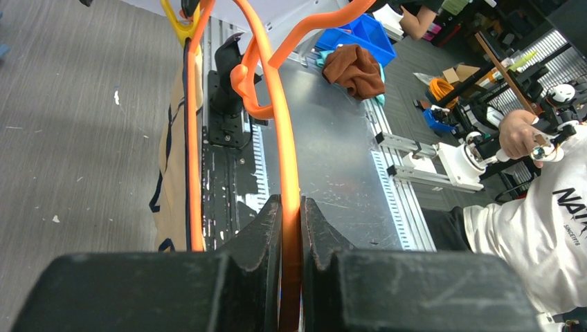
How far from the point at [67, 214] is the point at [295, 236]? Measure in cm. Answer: 42.3 cm.
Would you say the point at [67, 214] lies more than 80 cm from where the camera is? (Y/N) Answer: N.
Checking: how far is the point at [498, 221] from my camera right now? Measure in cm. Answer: 90.2 cm.
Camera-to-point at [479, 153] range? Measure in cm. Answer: 92.0 cm.
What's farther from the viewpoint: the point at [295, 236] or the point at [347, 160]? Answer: The point at [347, 160].
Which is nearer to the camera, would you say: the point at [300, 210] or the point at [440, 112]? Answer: The point at [300, 210].
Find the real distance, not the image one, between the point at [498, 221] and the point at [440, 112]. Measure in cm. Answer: 245.3 cm.
